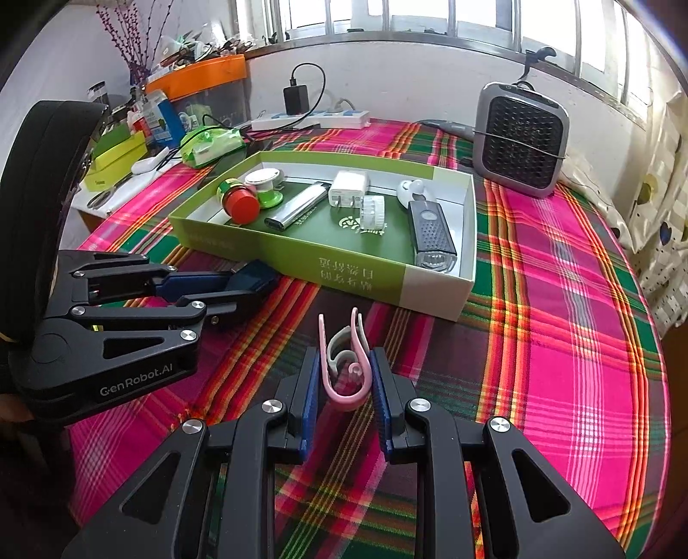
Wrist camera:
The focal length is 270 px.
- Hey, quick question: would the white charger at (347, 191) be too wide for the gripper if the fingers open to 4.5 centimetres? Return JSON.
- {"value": false}
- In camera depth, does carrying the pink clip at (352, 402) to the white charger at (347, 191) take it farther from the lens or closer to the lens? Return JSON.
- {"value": "farther"}
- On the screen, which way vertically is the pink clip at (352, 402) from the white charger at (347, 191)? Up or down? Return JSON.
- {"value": "down"}
